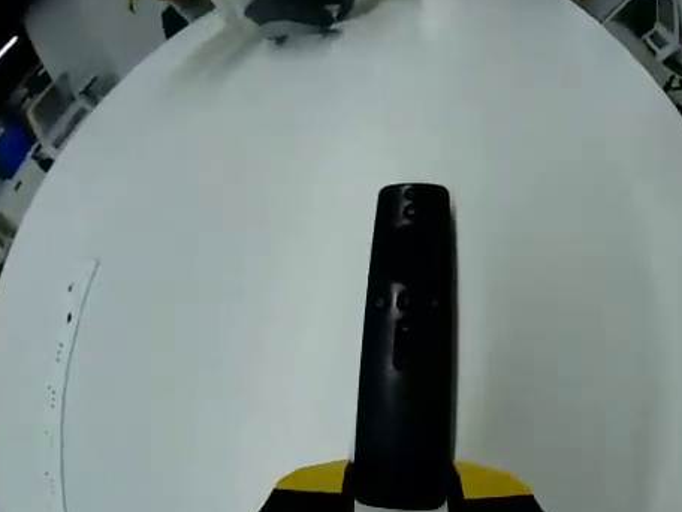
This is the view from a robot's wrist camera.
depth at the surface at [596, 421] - 0.095 m
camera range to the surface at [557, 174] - 0.163 m
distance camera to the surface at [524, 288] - 0.135 m
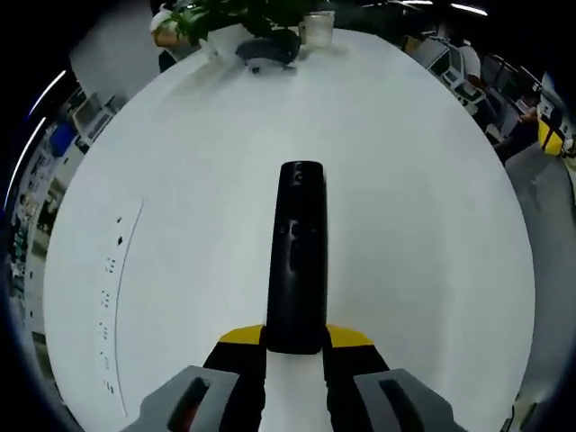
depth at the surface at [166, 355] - 0.119 m
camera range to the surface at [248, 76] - 0.287 m
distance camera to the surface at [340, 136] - 0.200 m
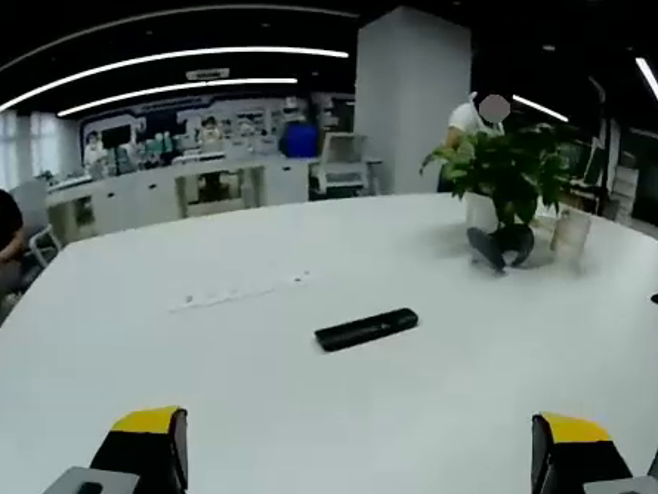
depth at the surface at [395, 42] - 2.402 m
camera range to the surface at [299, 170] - 2.605 m
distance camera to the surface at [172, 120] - 4.106 m
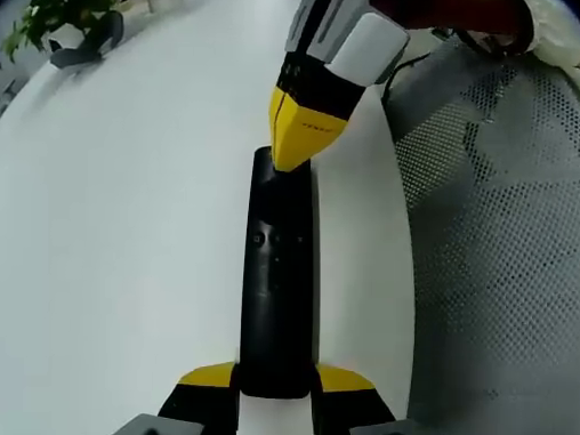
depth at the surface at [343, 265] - 0.142 m
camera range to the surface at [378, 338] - 0.125 m
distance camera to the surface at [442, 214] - 0.167 m
